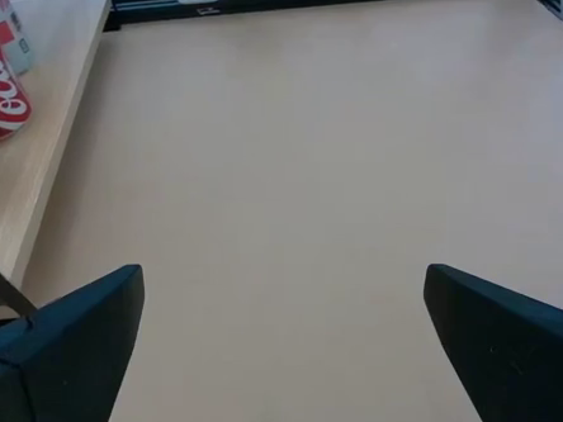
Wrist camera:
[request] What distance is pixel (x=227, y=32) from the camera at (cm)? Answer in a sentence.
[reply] Its depth is about 49.0 cm.
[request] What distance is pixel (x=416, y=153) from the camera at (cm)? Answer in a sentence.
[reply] Its depth is about 35.1 cm.
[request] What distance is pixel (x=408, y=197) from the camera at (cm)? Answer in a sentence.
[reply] Its depth is about 32.0 cm.
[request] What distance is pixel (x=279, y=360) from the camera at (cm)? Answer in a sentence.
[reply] Its depth is about 23.1 cm.
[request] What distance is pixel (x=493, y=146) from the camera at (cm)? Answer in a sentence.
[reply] Its depth is about 35.8 cm.
